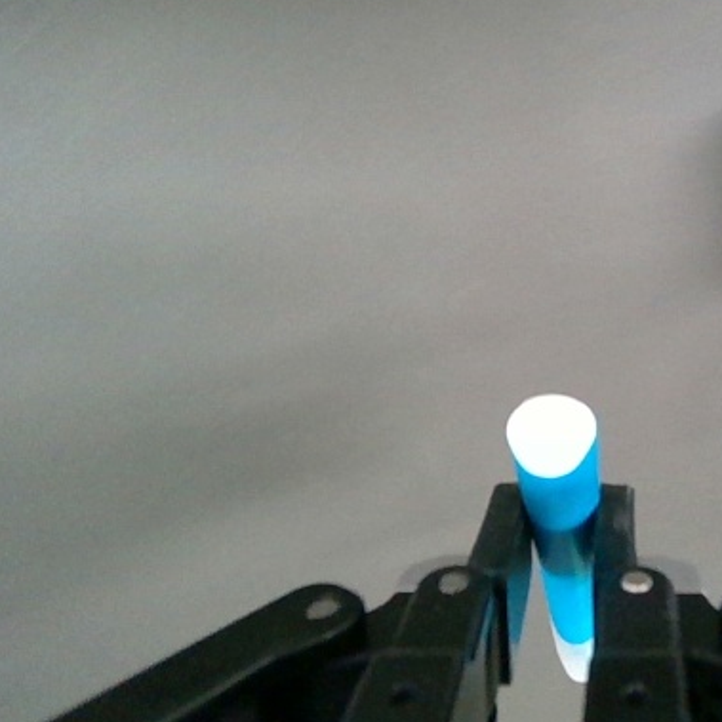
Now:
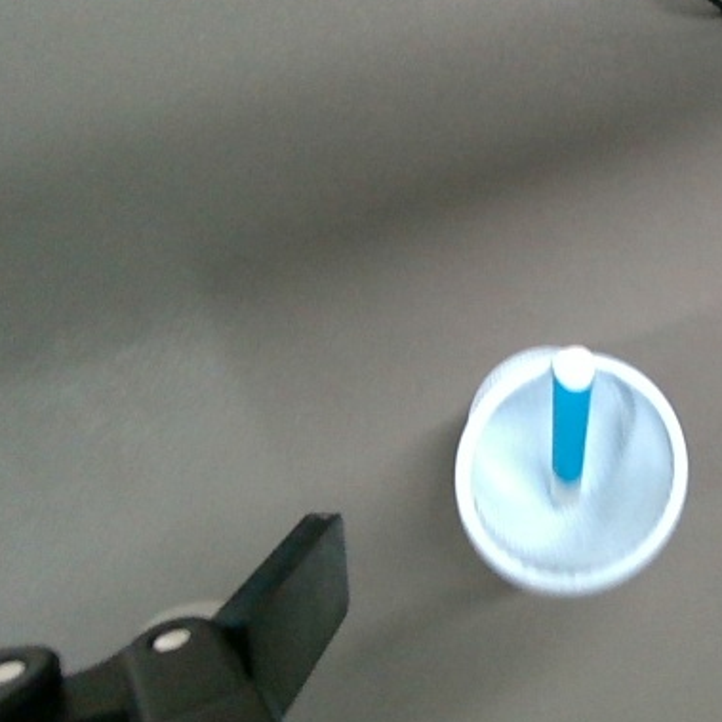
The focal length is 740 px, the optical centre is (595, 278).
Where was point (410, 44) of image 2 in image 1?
out of view
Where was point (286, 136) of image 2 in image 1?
out of view
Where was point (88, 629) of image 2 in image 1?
[376, 240]
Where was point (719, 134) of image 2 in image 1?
out of view
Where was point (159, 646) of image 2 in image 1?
on the gripper
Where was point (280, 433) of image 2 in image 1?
[594, 68]
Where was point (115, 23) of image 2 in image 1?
out of view
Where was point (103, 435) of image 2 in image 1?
[409, 29]
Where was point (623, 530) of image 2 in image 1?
out of view
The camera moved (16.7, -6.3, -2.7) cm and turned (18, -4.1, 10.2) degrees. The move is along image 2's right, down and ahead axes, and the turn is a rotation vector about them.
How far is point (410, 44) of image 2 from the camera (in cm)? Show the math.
Match in image 1: out of view, so can't triangulate
Depth ≈ 37.6 cm
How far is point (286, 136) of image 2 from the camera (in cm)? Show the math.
Match in image 1: out of view, so can't triangulate
Depth ≈ 36.1 cm
